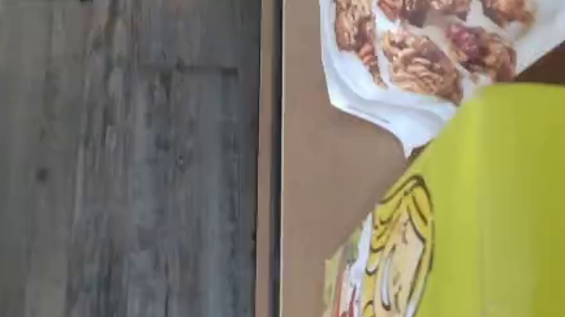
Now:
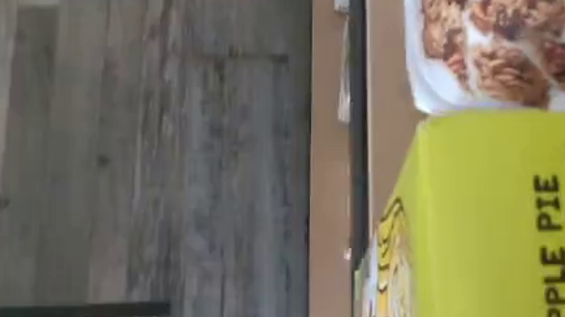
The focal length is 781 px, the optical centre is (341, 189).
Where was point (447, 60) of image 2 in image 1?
[358, 52]
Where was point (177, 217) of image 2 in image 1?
[120, 234]
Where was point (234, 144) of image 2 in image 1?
[181, 159]
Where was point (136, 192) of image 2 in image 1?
[76, 208]
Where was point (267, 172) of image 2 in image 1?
[214, 187]
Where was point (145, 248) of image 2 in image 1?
[85, 266]
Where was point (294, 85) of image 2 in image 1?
[244, 98]
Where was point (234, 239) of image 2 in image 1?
[180, 256]
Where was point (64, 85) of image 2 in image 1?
[3, 96]
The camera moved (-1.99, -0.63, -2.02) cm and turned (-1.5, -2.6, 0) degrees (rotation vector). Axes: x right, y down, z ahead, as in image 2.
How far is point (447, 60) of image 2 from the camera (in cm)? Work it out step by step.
Match in image 1: (358, 52)
Lens distortion: small
Without the rotation = (358, 52) rotated by (1.5, 2.6, 0) degrees = (394, 31)
Shift in x = 394 − 447 = -53 px
Pixels from centre = 394 − 341 = 53 px
Depth = (focal length × move right − pixels from centre × move ahead) / shift = (781 × (-1.99) − 53 × (-2.02)) / (-53) = (-1554.19 − (-107.06)) / (-53) = -1447.13 / (-53) = 27.3 cm
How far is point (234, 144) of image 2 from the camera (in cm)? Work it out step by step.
Match in image 1: (181, 159)
Lens distortion: small
Without the rotation = (181, 159) rotated by (1.5, 2.6, 0) degrees = (217, 139)
Shift in x = 217 − 234 = -17 px
Pixels from centre = 217 − 341 = -124 px
Depth = (focal length × move right − pixels from centre × move ahead) / shift = (781 × (-1.99) − (-124) × (-2.02)) / (-17) = (-1554.19 − 250.48) / (-17) = -1804.67 / (-17) = 106.2 cm
